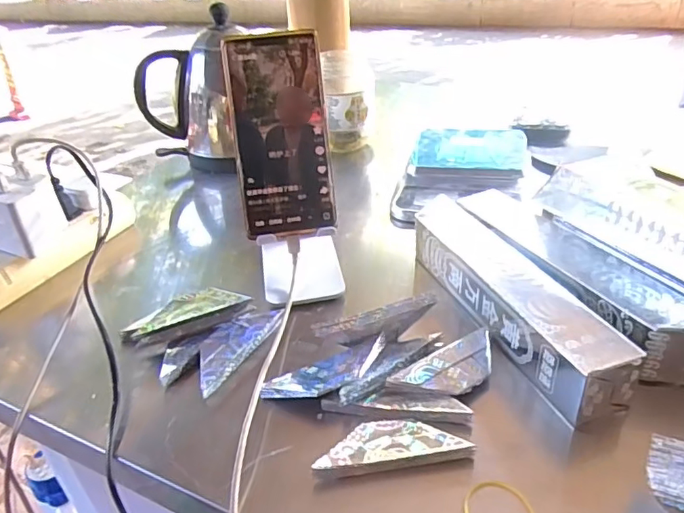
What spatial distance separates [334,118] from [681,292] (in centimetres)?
41.3

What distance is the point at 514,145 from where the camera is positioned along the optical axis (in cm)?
56.8

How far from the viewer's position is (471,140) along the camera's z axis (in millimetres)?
595

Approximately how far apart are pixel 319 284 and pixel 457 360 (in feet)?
0.435

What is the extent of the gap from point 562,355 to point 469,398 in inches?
2.42

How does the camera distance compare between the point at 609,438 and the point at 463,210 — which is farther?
the point at 463,210

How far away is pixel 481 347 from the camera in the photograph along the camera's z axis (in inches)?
13.98

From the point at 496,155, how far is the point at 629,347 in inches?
11.81

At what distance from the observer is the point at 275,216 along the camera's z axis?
423 mm

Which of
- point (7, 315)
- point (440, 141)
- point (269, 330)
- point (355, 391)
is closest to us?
point (355, 391)

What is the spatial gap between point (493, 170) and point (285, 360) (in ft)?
0.959

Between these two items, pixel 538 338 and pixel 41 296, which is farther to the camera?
pixel 41 296

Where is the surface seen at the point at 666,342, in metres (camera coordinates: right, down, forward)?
(0.192, 0.051, 0.316)

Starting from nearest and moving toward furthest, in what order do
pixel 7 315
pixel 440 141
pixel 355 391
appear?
pixel 355 391
pixel 7 315
pixel 440 141

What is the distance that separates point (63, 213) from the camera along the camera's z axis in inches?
18.84

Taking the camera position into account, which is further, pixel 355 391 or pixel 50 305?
pixel 50 305

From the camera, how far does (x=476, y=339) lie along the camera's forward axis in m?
0.363

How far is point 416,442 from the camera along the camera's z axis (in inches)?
11.76

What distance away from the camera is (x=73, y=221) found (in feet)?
1.629

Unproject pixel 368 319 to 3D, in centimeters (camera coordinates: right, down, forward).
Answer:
(1.8, 4.2, 36.2)

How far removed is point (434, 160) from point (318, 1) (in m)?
0.269

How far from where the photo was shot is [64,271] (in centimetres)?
48.4

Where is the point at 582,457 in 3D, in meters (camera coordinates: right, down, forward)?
(0.145, 0.122, 0.322)
